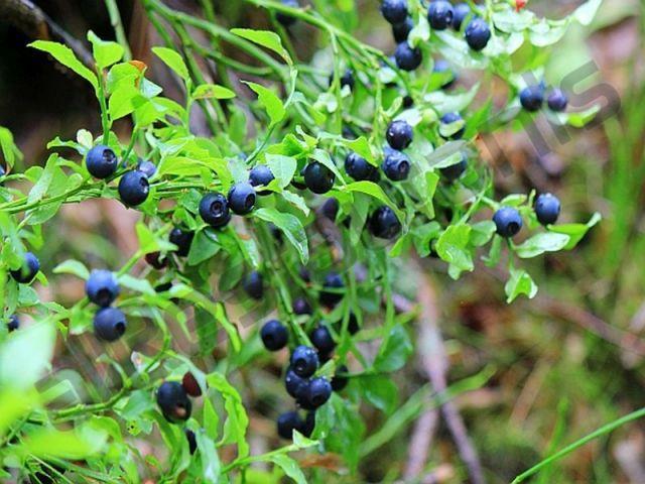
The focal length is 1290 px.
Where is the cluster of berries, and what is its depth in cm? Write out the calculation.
Position in the image: (515, 219)
Edge pixels: (495, 226), (559, 204)
Size in pixels = √((559 − 495)² + (226 − 204)²) = 68 px
Physical size ≈ 1.6 cm
Depth = focal length × physical size / size in pixels = 1290 × 1.6 / 68 = 30.4 cm
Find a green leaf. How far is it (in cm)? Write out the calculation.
Position in the image: (67, 59)
Edge pixels: (36, 40), (98, 82)
Size in pixels = √((98 − 36)² + (82 − 40)²) = 75 px
Physical size ≈ 1.5 cm
Depth = focal length × physical size / size in pixels = 1290 × 1.5 / 75 = 25.8 cm
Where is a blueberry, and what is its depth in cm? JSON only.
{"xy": [173, 401], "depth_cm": 28.4}
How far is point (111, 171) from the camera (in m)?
0.26
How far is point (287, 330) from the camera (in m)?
0.32
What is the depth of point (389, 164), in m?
0.29
